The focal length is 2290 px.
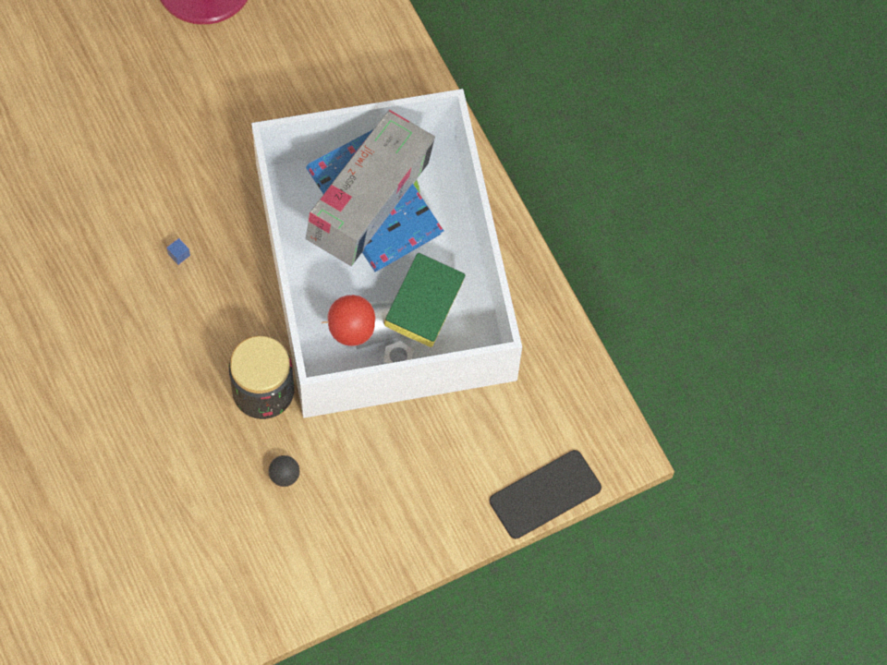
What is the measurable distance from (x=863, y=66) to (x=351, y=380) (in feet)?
5.721

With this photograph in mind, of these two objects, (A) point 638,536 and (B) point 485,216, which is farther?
(A) point 638,536

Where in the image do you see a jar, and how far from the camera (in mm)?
[261, 378], 3046 mm

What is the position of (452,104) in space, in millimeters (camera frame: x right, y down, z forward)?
(12, -322, 3229)

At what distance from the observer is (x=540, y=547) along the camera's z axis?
4.005 m

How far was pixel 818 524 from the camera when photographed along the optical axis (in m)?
4.035

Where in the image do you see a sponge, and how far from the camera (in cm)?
[424, 299], 312.6 cm

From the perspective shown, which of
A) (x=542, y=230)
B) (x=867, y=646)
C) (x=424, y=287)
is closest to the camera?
(x=424, y=287)

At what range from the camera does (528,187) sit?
4283 mm

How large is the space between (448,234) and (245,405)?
0.396m

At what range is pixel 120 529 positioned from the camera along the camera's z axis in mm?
3069

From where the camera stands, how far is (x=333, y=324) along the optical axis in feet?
10.063

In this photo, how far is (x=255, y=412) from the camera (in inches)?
122.40

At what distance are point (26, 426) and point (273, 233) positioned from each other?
0.429m

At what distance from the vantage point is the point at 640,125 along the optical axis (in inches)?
170.88

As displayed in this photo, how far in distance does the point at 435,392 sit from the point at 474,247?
23.0 centimetres

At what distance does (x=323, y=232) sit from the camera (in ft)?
10.114

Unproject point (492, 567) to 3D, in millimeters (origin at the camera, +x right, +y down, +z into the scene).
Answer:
(86, 410, 3988)
